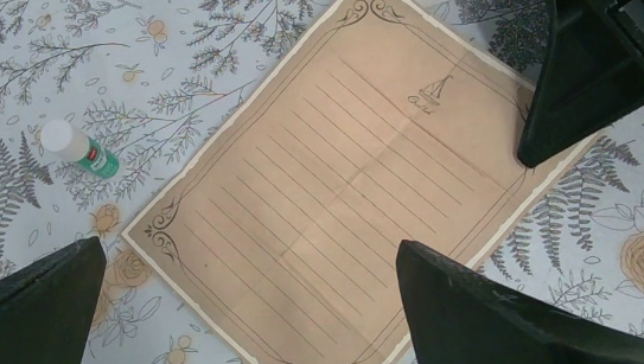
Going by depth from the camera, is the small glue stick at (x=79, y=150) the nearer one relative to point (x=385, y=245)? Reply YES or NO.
YES

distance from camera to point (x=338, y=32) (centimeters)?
Approx. 36.8 centimeters

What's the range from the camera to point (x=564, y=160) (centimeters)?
Approx. 34.7 centimeters

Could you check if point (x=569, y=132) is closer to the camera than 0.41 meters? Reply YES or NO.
YES

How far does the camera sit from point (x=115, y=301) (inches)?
Approx. 12.8 inches

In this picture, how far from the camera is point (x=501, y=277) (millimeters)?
Approx. 332 millimeters

